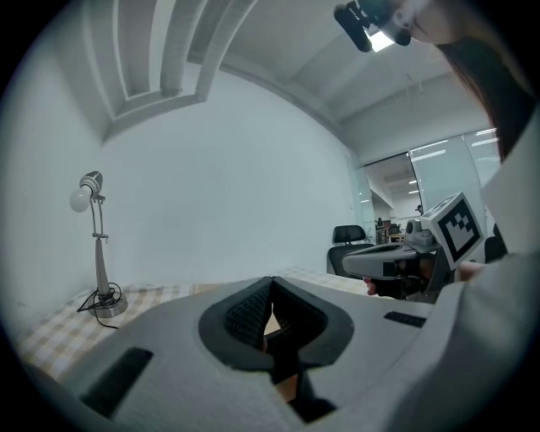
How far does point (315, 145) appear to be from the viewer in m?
1.250

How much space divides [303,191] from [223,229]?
2.253 feet

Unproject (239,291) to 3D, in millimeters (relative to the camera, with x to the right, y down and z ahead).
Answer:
(-21, 53, 79)

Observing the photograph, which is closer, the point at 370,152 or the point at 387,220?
the point at 370,152

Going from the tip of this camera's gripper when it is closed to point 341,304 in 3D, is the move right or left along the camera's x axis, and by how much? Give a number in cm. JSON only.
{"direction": "right", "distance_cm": 3.2}

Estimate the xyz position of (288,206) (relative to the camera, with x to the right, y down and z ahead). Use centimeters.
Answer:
(13.6, -6.5, 89.6)

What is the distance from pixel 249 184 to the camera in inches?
29.35

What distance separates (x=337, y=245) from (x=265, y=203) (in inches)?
35.99

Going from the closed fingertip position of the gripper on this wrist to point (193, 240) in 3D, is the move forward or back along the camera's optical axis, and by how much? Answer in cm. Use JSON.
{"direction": "forward", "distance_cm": 43.3}

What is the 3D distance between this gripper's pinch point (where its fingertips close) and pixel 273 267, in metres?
0.707

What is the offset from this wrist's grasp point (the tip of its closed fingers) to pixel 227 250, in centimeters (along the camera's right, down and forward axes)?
(-22.7, 12.7, 51.6)

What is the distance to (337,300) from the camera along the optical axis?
0.061m

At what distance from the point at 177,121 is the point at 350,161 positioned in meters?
2.285

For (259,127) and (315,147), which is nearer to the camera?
(259,127)

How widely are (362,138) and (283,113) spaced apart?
2.122 m

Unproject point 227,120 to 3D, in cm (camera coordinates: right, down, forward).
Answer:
(-28.4, -63.8, 71.0)

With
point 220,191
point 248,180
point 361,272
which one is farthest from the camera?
point 248,180

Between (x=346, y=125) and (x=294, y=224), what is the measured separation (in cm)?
293.1

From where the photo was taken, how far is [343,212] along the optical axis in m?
1.379

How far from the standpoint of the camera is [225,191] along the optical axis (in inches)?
25.97

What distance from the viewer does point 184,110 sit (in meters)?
0.556

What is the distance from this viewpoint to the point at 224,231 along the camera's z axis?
0.632 metres

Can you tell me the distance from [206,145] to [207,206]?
35.6cm

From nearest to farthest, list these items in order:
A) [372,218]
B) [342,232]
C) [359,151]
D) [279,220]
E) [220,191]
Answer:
[220,191], [279,220], [342,232], [372,218], [359,151]

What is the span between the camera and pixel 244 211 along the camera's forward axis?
0.705 meters

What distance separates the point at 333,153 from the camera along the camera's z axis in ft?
4.819

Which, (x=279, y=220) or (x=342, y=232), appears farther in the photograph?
(x=342, y=232)
